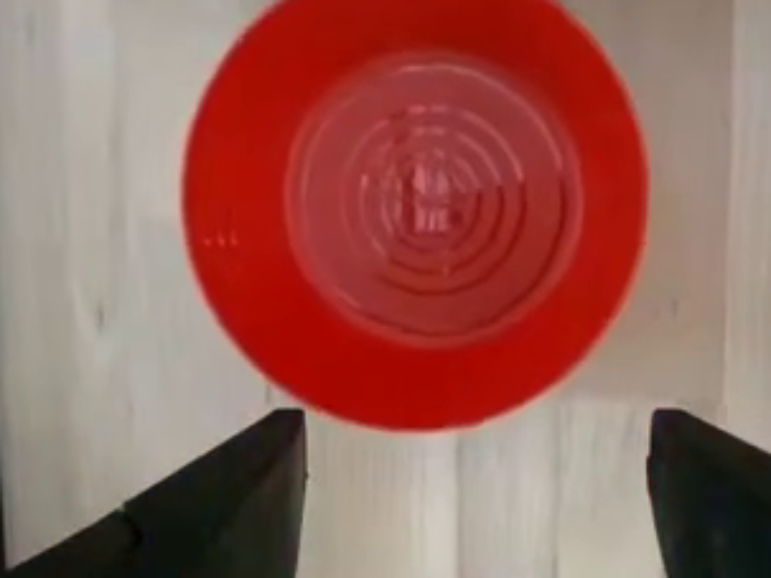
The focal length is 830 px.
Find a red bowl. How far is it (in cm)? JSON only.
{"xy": [416, 169], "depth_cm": 25.1}
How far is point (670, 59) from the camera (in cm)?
23.7
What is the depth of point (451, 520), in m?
0.261
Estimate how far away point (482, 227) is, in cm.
24.9
